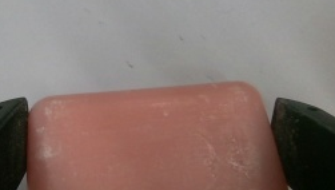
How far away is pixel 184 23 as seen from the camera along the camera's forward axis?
139mm

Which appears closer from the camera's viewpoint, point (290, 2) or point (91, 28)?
point (91, 28)

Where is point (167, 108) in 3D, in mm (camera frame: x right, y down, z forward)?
(0, 4, 81)

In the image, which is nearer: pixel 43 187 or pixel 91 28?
pixel 43 187

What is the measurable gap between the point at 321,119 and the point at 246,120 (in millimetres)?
19

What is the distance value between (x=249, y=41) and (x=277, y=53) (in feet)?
0.043

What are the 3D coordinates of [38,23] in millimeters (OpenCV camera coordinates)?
(-60, -33, 128)

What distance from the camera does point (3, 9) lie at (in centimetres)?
12.8

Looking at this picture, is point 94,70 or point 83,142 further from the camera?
point 94,70

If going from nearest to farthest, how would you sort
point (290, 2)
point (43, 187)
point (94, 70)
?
point (43, 187)
point (94, 70)
point (290, 2)

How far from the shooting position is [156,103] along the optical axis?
3.21 inches

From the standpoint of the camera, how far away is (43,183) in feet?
0.232

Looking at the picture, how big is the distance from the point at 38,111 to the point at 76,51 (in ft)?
0.176

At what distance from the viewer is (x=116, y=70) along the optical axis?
125mm

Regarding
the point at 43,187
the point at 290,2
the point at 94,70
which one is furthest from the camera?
the point at 290,2

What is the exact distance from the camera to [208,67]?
0.434ft

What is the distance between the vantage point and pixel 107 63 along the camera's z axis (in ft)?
0.412

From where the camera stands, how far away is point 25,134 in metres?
0.081

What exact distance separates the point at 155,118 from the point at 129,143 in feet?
0.033

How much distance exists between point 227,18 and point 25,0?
3.80 inches

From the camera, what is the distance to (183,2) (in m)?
0.144

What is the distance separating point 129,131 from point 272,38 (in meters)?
0.095

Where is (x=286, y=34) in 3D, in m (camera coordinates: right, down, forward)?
(0.054, -0.028, 0.145)
